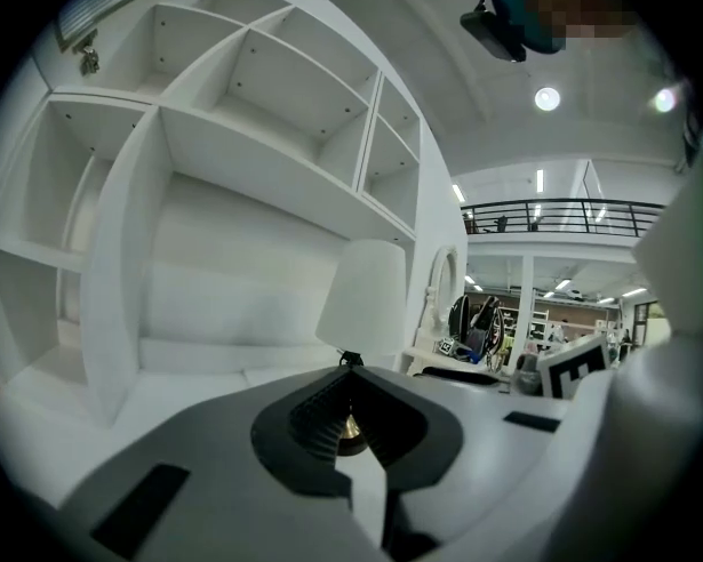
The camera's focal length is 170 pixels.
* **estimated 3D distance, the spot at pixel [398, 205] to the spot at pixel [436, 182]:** 104.4cm
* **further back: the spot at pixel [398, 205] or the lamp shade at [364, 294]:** The spot at pixel [398, 205]
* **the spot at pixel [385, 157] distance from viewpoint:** 59.5cm
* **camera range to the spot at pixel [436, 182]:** 130.6cm
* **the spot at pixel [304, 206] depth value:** 46.5cm
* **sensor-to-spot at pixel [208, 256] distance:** 39.3cm
